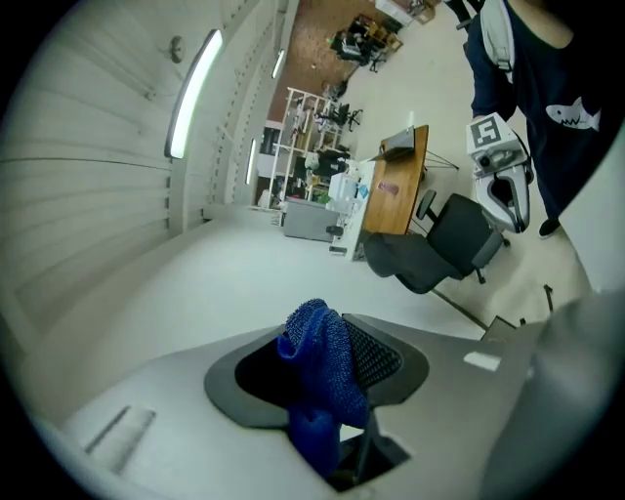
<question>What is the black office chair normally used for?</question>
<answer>Sitting at a desk</answer>
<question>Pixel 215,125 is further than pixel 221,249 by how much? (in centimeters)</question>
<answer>45</answer>
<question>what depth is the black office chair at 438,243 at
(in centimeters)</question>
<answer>98</answer>
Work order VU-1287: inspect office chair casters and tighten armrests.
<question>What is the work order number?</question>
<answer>The work order number is VU-1287.</answer>
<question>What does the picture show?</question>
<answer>A gripper holds a bunched blue cloth in a workshop-like room with a wooden desk, a black office chair and someone in dark clothing holding a similar gripper device.</answer>
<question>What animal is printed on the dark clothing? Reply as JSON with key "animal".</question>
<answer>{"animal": "shark"}</answer>
